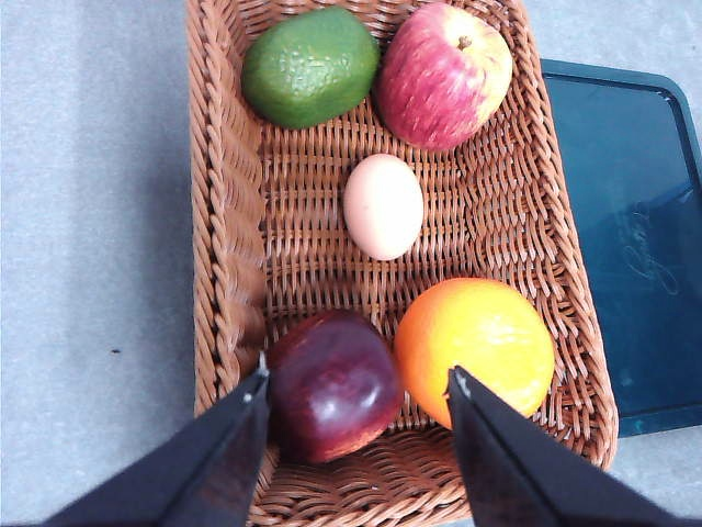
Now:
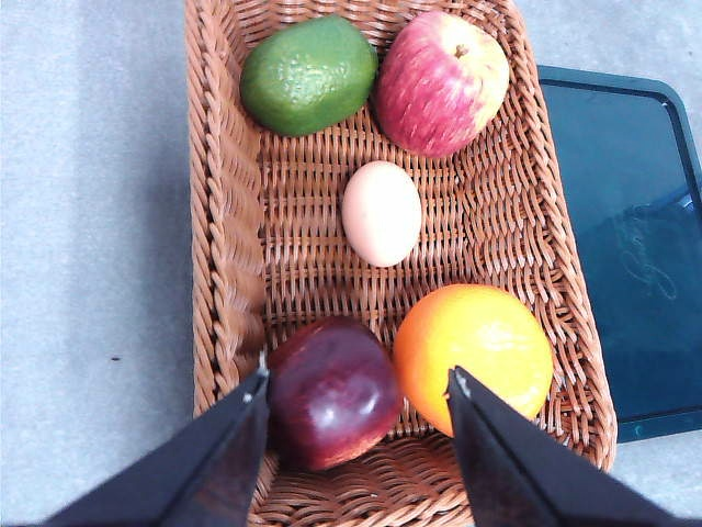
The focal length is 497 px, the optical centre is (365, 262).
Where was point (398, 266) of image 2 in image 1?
[400, 259]
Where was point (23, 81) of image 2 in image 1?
[23, 72]
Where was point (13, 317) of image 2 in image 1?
[13, 309]
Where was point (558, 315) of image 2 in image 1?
[560, 309]
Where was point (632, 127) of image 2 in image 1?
[635, 122]
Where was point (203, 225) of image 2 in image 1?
[204, 217]
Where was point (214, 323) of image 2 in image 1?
[215, 315]
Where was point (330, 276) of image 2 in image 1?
[331, 269]
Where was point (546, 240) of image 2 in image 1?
[549, 235]
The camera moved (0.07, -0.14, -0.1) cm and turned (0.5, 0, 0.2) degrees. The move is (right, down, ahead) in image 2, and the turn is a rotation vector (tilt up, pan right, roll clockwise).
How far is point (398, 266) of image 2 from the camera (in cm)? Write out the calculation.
Same point in image 1: (400, 259)
Lens distortion: small
Corrected for the turn = (400, 259) rotated by (-0.5, 0, -0.2) degrees = (400, 263)
Parallax in y = 263 - 266 = -3 px, too small to triangulate
Depth ≈ 29.5 cm
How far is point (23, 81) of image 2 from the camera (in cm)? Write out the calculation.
Same point in image 1: (23, 72)
Lens distortion: small
Corrected for the turn = (23, 72) rotated by (-0.5, 0, -0.2) degrees = (23, 78)
Parallax in y = 78 - 81 = -3 px, too small to triangulate
Depth ≈ 27.1 cm
